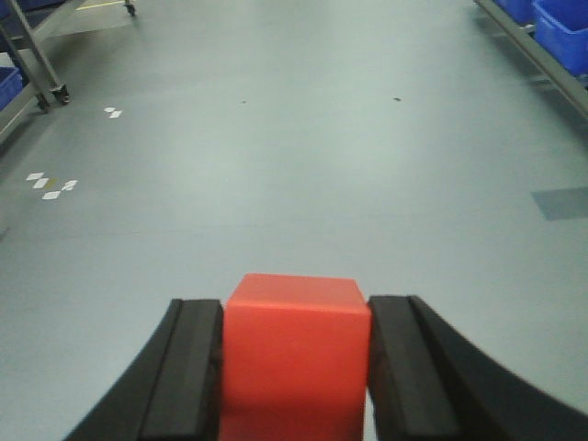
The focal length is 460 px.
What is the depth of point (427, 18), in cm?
245.0
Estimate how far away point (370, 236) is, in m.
1.392
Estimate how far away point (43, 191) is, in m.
1.872
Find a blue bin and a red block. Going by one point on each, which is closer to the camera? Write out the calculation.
Blue bin: pixel (566, 36), depth: about 139.6 cm
Red block: pixel (297, 331), depth: about 10.4 cm
Compare the depths: 10.4 < 139.6
Answer: red block
